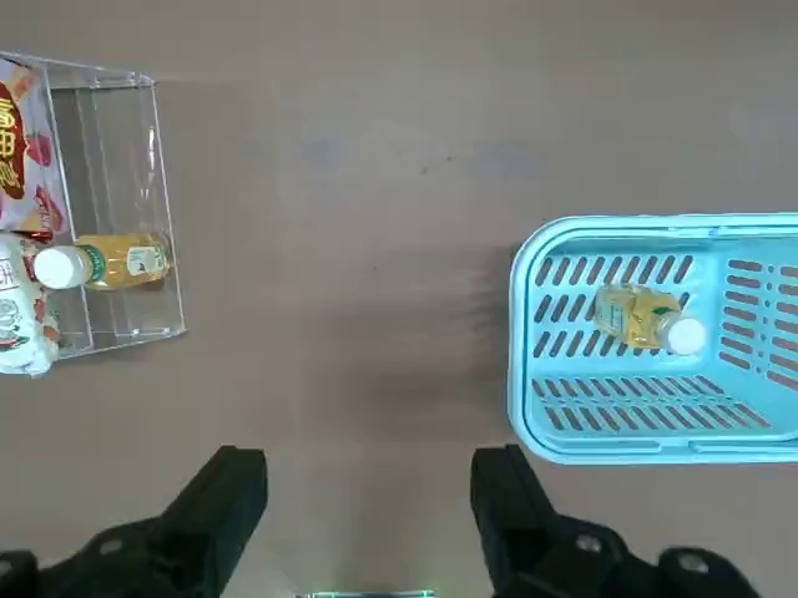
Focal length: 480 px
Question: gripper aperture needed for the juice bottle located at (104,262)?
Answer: 5.7 cm

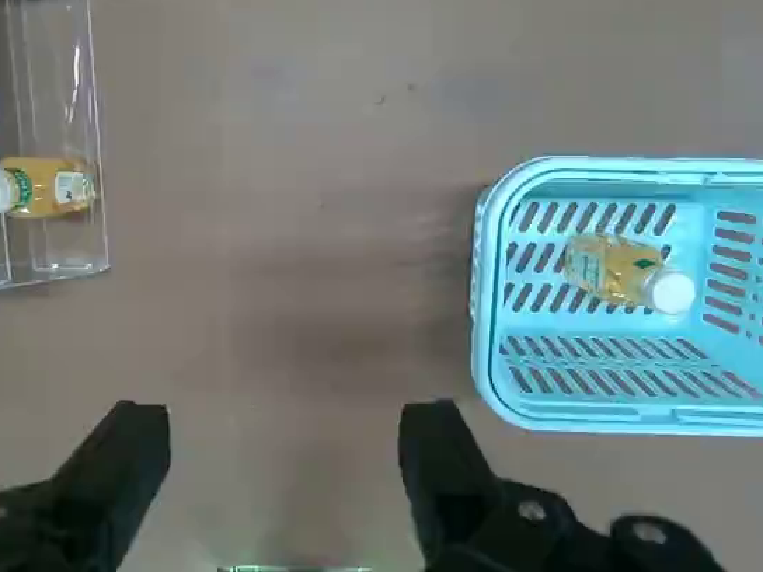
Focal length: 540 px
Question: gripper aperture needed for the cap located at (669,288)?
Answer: 4.3 cm

